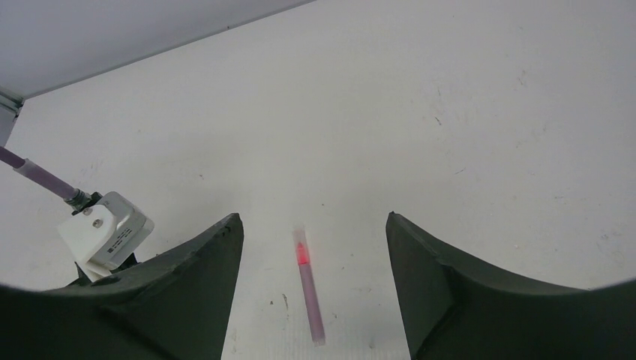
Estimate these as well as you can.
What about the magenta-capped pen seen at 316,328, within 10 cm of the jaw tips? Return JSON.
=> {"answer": false}
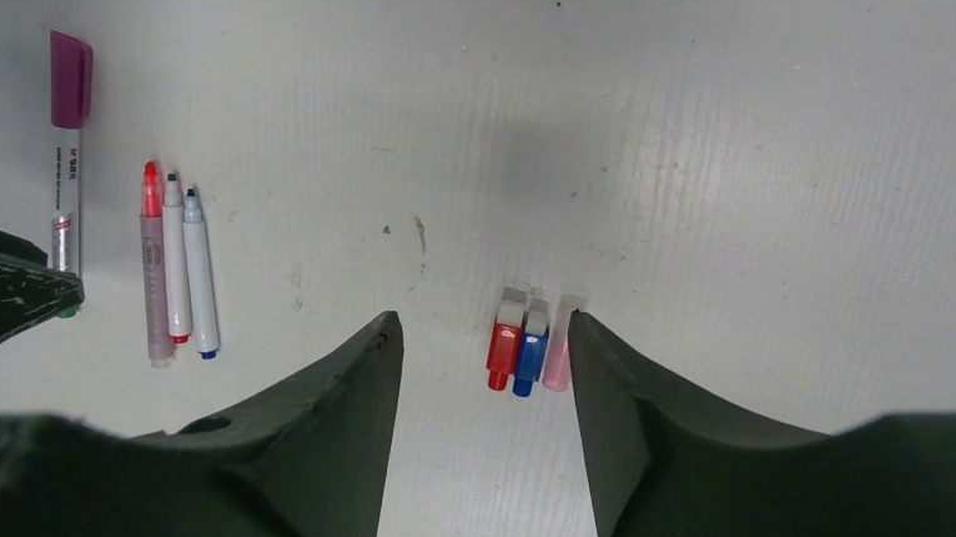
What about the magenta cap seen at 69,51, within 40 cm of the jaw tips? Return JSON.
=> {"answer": true}
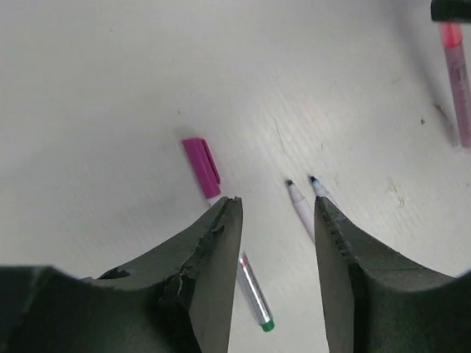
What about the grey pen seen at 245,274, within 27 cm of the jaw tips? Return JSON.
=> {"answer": true}
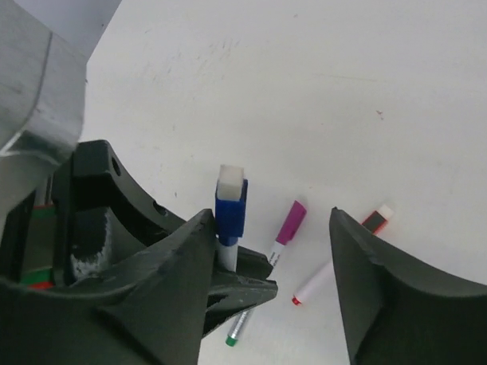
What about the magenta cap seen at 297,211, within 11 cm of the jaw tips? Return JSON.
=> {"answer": false}
